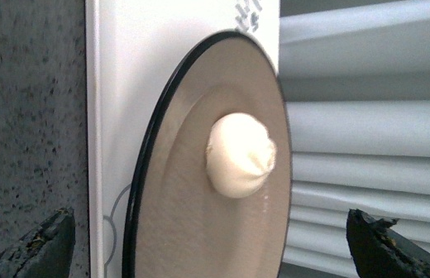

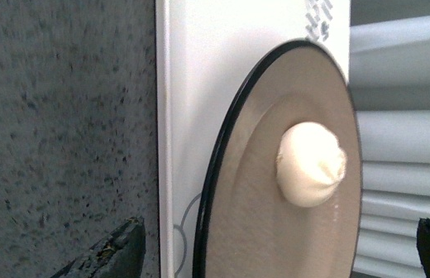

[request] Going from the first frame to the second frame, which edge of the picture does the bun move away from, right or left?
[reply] left
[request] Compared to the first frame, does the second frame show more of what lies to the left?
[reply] yes
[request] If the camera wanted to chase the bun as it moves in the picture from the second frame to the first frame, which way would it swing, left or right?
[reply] left
